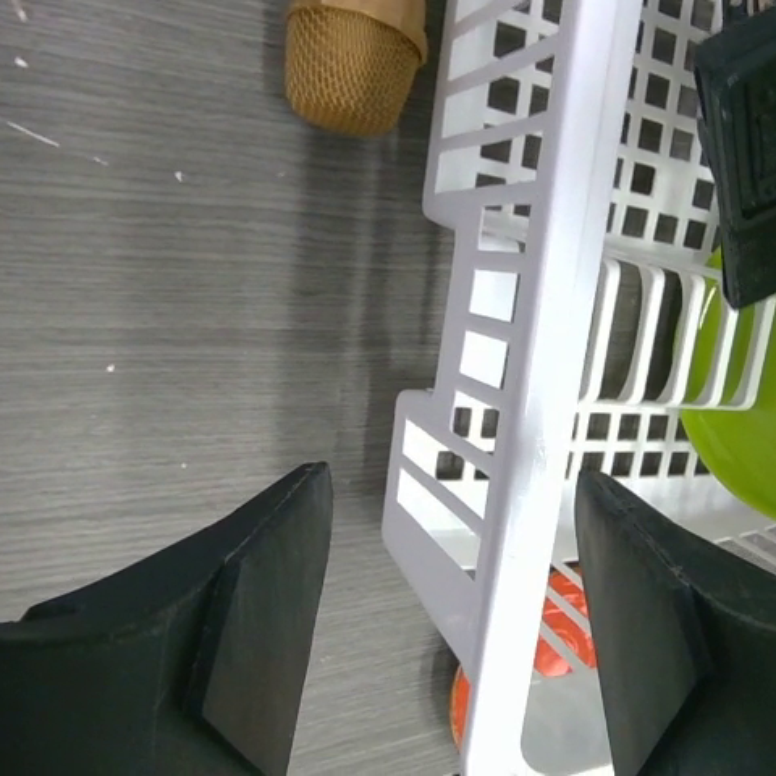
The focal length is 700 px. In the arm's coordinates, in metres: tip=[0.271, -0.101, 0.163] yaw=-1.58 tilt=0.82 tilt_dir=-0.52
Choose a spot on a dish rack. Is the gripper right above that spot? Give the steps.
Dish rack: at (584, 286)
Spot straight below the gripper: (277, 374)
Error right in the image ≈ 0.038 m
Error up in the image ≈ 0.039 m
Image right, in the arm's axes = (cos(yaw), sin(yaw)) = (cos(-1.58), sin(-1.58)) = (-0.009, -1.000)
Image up, in the arm's axes = (-sin(yaw), cos(yaw)) = (1.000, -0.009)
Move = error right × image right + error up × image up = 0.038 × (-0.009, -1.000) + 0.039 × (1.000, -0.009) = (0.039, -0.038) m
Target = tip + move = (0.271, -0.101) + (0.039, -0.038) = (0.310, -0.139) m
Length of the move = √(0.039² + (-0.038)²) = 0.054 m
Lined up (within 0.02 m)? 0.054 ≥ 0.02, so no
